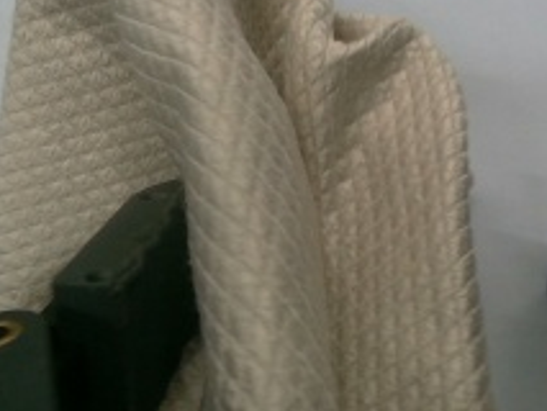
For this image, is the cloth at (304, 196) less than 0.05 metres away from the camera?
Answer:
nope
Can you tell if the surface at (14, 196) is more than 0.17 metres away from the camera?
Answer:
nope
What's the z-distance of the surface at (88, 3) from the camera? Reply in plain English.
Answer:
The surface at (88, 3) sits about 0.097 metres away.
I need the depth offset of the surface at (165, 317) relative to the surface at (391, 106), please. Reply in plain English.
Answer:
That's about -0.022 metres.
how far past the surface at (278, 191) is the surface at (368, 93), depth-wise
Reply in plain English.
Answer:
Around 0.027 metres, I think.
